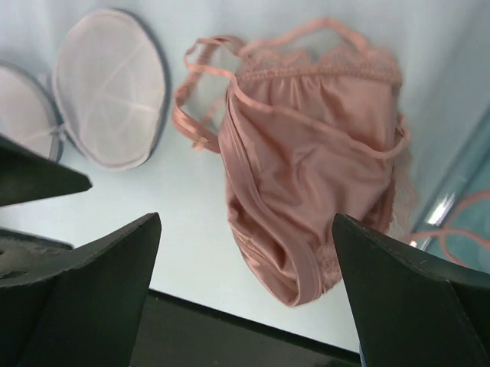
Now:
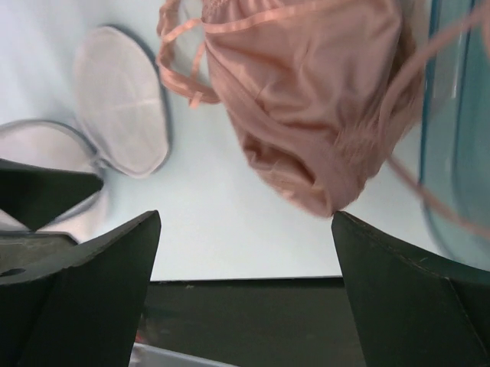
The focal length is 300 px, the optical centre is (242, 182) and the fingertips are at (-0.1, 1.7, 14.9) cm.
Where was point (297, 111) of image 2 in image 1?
[286, 204]
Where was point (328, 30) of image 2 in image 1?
[329, 152]
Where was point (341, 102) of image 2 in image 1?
[330, 221]
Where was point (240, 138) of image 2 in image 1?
[228, 193]
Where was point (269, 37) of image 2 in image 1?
[281, 126]
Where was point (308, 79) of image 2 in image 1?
[302, 181]
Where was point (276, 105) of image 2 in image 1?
[270, 191]
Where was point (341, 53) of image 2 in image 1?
[335, 178]
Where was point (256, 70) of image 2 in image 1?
[263, 151]
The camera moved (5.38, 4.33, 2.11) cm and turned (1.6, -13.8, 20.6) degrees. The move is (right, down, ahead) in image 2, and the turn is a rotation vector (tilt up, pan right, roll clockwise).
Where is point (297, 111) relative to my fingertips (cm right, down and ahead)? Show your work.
In image 1: (286, 204)
Lens distortion: small
Without the rotation = (286, 204) rotated by (-1.6, 13.8, -20.6) degrees = (370, 182)
Parallax in x = 370 - 297 = 73 px
Pixels from centre = 370 - 242 = 128 px
Depth = (focal length * move right - pixels from centre * move ahead) / parallax = (300 * 5.38 - 128 * 2.11) / 73 = (1614 - 270.08) / 73 = 1343.92 / 73 = 18.4 cm
Right of the camera = (x - centre x) * depth / focal length = (297 - 242) * 18.4 / 300 = 3.4 cm
Down from the camera = (y - centre y) * depth / focal length = (111 - 182) * 18.4 / 300 = -4.4 cm
From the fingertips = (right, down, depth) - fingertips = (3.4, -4.4, 18.4) - (-0.1, 1.7, 14.9) = (3.5, -6.1, 3.5) cm
Between the fingers? no
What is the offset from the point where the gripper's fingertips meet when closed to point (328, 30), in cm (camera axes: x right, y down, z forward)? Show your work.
In image 1: (329, 152)
Lens distortion: small
Without the rotation = (329, 152) rotated by (-1.6, 13.8, -20.6) degrees = (396, 113)
Parallax in y = 113 - 30 = 83 px
Pixels from centre = 113 - 182 = -69 px
Depth = (focal length * move down - pixels from centre * move ahead) / parallax = (300 * 4.33 - (-69) * 2.11) / 83 = (1299 - (-145.59)) / 83 = 1444.59 / 83 = 17.4 cm
Right of the camera ≈ 5.1 cm
Down from the camera ≈ -8.9 cm
From the fingertips = (right, down, depth) - fingertips = (5.1, -8.9, 17.4) - (-0.1, 1.7, 14.9) = (5.2, -10.6, 2.5) cm
Between the fingers? no
